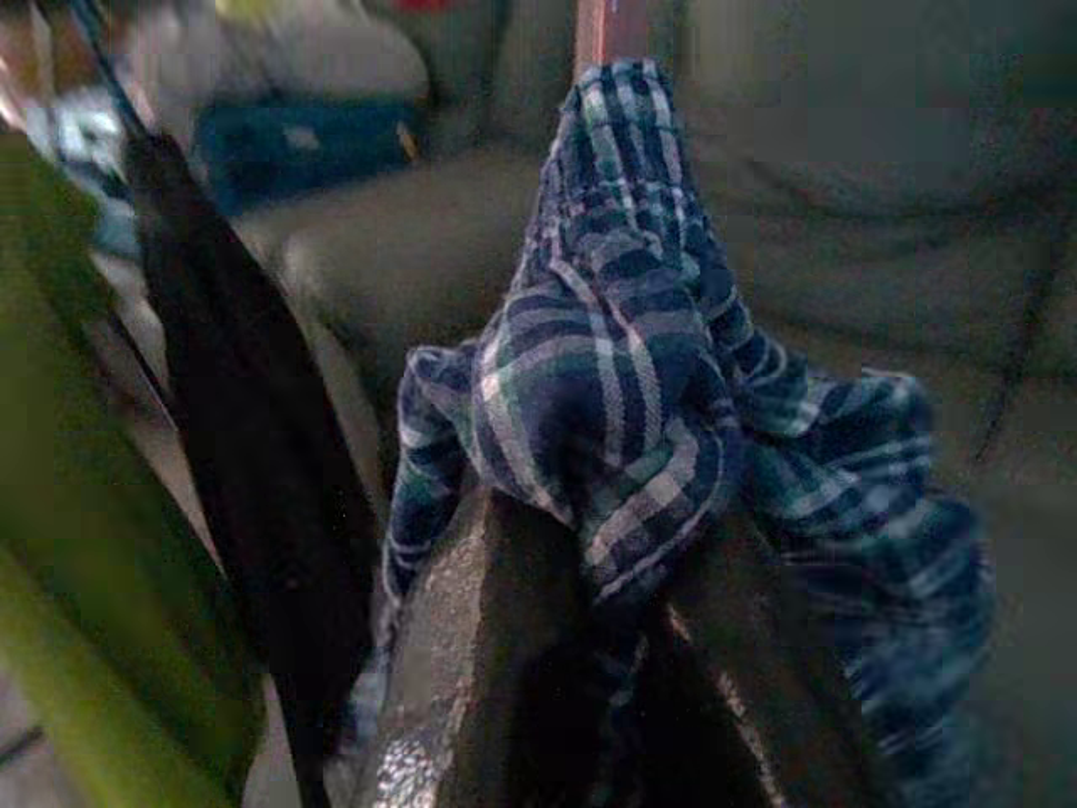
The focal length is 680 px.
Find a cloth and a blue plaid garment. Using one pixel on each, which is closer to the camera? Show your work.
Cloth: pixel (125, 648), depth ≈ 45.2 cm
Blue plaid garment: pixel (623, 399), depth ≈ 6.2 cm
Compare the depths: 6.2 < 45.2
Closer to the camera: blue plaid garment
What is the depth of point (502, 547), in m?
0.061
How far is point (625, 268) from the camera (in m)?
0.075
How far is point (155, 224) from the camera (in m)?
0.428
